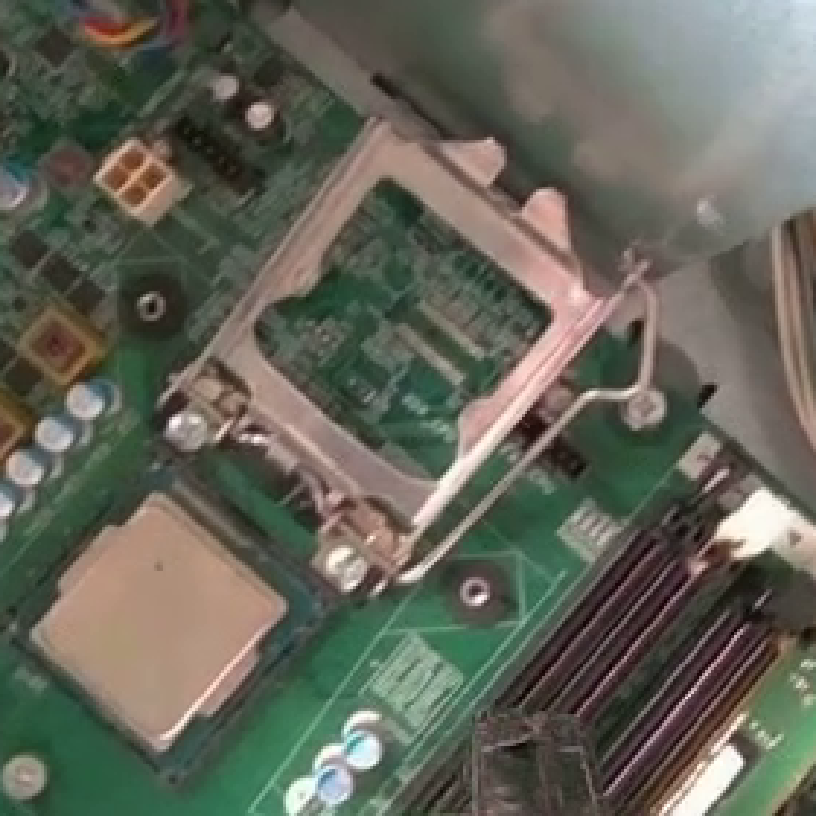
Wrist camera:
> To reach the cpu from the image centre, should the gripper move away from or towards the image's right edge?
away from
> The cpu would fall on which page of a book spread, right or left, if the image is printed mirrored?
right
